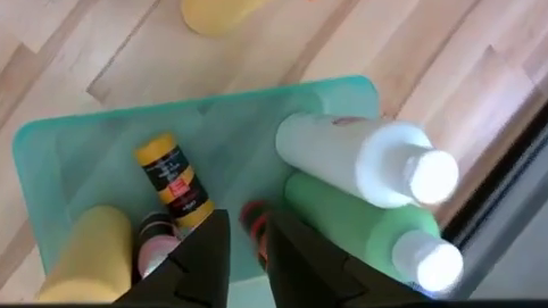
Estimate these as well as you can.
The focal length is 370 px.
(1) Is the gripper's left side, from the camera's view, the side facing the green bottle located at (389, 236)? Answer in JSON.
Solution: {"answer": "no"}
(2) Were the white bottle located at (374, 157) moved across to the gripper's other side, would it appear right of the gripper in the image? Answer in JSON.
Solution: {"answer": "no"}
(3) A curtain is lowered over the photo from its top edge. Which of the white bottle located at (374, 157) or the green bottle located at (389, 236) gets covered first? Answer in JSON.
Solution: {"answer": "the white bottle"}
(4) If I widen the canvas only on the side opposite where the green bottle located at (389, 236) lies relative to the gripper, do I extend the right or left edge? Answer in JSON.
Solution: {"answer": "left"}
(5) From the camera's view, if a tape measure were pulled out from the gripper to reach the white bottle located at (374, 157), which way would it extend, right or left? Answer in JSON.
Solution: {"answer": "right"}
